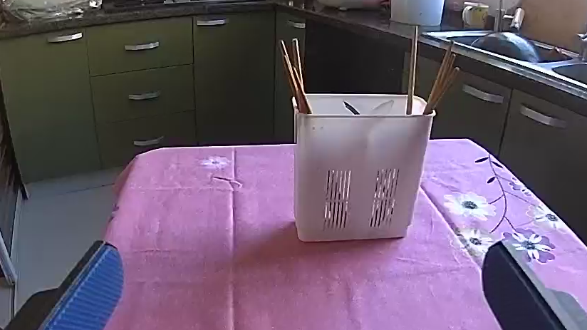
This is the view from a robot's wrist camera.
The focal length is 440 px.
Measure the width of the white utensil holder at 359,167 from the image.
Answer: 5 in
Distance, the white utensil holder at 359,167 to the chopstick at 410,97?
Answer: 4 in
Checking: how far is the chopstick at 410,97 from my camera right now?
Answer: 19 in
